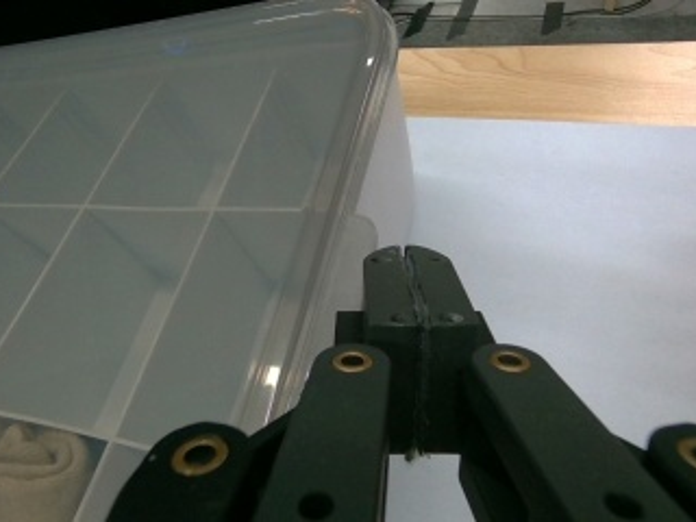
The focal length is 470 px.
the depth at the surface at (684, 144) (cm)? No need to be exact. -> about 20 cm
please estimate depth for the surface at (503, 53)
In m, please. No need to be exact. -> about 0.29 m
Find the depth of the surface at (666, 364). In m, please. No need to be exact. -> about 0.15 m
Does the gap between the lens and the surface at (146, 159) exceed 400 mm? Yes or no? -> no
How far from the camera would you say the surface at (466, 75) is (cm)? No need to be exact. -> about 28 cm
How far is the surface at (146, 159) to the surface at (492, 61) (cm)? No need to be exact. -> about 21 cm
